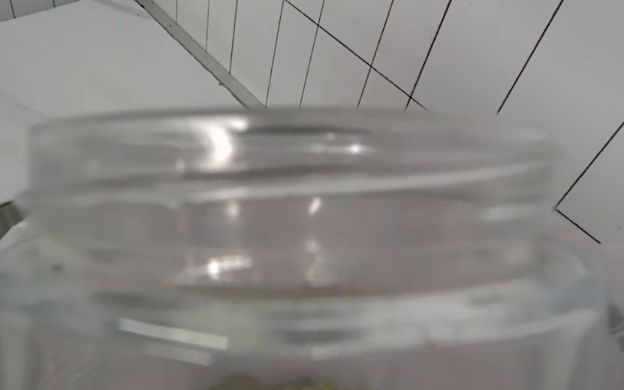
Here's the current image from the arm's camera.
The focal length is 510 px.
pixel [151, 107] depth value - 60.9 centimeters
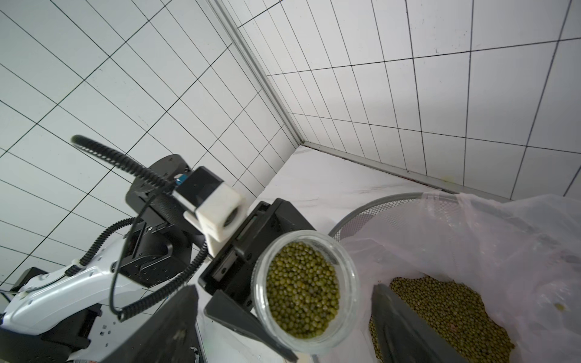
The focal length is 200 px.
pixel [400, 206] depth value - 25.2 centimeters
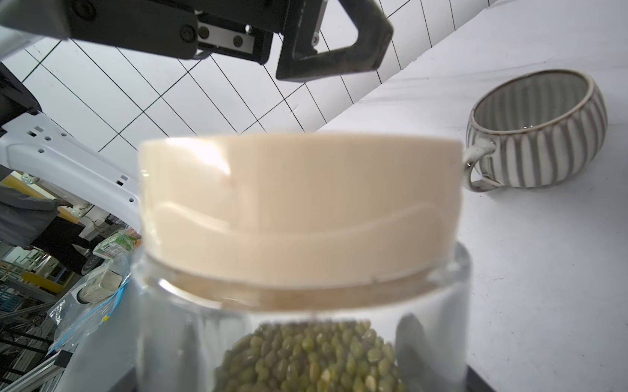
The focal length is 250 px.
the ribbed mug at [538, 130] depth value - 22.5 centimeters
